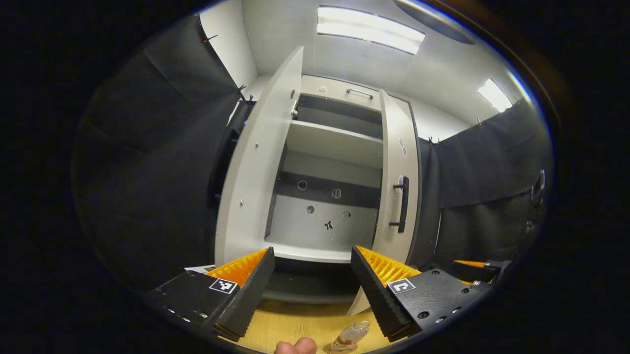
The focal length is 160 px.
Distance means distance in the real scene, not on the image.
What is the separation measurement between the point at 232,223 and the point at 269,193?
0.213m

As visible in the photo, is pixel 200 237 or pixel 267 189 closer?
pixel 267 189

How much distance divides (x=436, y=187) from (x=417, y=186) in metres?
0.858

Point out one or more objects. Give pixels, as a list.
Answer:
- bottle [352,334]

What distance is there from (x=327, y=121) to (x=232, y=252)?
0.676 meters

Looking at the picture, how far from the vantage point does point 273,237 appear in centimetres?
60.3

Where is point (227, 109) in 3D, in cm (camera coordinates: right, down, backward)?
(-62.9, -57.4, -90.7)

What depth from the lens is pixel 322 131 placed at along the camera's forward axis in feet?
1.607

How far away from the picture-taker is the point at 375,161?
660 millimetres

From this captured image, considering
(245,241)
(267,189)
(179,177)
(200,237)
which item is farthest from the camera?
(200,237)

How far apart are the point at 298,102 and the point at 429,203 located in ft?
3.922

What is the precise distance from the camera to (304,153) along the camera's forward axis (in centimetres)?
71.4

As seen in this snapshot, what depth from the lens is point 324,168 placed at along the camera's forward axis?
71.5cm

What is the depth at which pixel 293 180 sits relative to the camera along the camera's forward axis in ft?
2.251

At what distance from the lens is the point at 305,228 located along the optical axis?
2.163ft

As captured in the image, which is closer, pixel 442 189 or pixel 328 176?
pixel 328 176

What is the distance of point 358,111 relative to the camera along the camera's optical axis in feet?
1.838

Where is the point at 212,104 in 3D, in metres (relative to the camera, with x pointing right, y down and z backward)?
(-0.635, -0.534, -0.724)
